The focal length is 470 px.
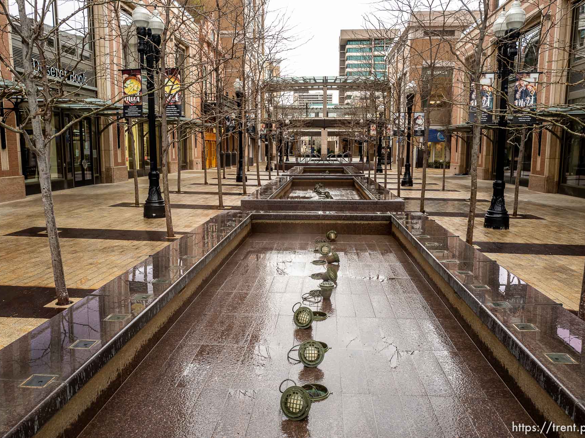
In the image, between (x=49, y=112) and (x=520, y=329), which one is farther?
(x=49, y=112)

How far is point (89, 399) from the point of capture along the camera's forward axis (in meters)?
3.56

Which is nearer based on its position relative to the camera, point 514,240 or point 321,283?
point 321,283

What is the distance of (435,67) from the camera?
16.2 metres

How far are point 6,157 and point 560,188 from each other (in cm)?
2420

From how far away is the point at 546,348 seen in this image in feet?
12.6

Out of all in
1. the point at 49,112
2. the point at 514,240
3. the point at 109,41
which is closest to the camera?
the point at 49,112

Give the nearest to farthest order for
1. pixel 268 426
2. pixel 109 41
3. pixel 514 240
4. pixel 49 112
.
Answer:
pixel 268 426 → pixel 49 112 → pixel 514 240 → pixel 109 41

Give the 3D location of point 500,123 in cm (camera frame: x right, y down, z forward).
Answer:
(520, -239, 1181)

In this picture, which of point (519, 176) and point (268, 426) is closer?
point (268, 426)

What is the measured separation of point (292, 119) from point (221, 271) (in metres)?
35.6

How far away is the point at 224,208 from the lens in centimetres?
1602

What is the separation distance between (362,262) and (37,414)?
6193 millimetres

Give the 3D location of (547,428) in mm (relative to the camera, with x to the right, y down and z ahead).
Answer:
(1841, 1514, 3414)

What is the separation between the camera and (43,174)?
6.08 m

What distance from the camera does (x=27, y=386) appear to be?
3.16 meters

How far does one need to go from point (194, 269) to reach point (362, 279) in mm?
2591

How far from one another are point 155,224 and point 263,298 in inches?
282

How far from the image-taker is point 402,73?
63.0 feet

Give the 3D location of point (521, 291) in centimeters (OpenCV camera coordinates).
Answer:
(257, 82, 529)

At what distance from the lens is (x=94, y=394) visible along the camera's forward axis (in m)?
3.64

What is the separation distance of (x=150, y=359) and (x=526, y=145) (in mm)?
28508

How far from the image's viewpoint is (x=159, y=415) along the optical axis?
11.9ft
